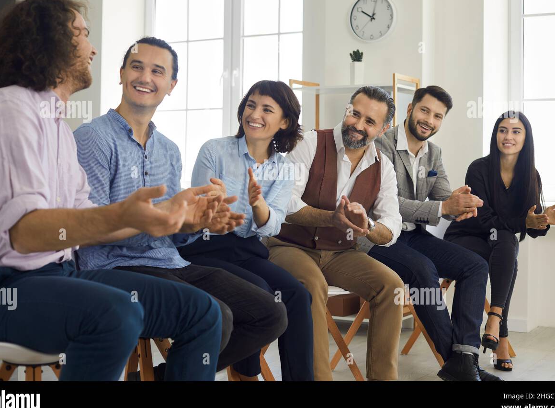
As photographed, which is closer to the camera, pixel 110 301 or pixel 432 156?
pixel 110 301

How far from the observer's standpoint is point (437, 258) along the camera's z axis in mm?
3167

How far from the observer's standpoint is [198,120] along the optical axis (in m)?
5.74

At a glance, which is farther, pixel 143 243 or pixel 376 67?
pixel 376 67

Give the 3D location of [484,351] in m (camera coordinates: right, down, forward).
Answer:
(1.17, 0.84, 3.59)

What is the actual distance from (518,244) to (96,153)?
105 inches

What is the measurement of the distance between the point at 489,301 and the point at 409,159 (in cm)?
145

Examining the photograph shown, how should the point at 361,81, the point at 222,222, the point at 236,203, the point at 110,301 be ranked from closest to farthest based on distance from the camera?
1. the point at 110,301
2. the point at 222,222
3. the point at 236,203
4. the point at 361,81

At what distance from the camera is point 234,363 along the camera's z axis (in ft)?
7.44

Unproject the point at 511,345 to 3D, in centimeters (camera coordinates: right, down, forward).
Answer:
(142, 86, 387)

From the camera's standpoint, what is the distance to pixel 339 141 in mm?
2966

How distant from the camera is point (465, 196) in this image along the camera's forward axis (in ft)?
10.3

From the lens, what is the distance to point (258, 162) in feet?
8.75

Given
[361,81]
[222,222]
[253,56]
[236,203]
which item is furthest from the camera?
[253,56]

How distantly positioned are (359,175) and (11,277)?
1.75m

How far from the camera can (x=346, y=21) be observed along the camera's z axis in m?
4.61

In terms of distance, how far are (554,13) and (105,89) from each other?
3564mm

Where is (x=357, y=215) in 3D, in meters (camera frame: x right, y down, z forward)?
(0.33, 0.05, 2.61)

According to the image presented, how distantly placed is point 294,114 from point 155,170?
2.51 feet

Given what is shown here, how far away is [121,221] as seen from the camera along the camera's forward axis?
54.8 inches

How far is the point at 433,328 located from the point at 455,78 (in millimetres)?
2218

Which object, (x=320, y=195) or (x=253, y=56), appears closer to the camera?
(x=320, y=195)

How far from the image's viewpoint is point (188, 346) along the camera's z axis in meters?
1.76
